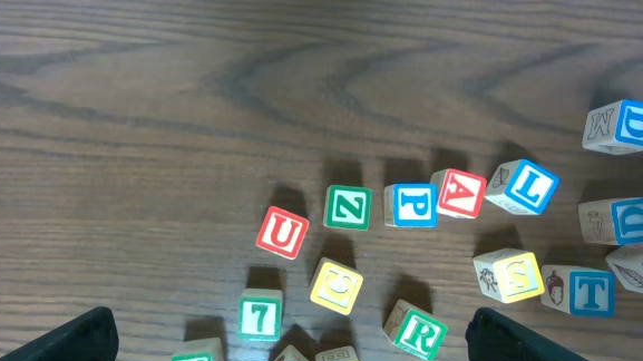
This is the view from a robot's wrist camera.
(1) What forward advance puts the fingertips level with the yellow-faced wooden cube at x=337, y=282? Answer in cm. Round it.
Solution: Around 13 centimeters forward.
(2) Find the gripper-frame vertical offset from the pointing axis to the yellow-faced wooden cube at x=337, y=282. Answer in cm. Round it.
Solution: You'd move 9 centimeters down.
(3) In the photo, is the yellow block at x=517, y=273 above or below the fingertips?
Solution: In the photo, the yellow block at x=517, y=273 is above the fingertips.
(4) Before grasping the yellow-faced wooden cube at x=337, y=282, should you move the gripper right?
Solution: yep
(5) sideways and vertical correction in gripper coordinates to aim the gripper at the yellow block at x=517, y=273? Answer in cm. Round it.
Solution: Go 16 centimeters right and 8 centimeters down.
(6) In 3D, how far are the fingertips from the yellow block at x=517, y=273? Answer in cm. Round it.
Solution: My estimate: 23 centimeters.
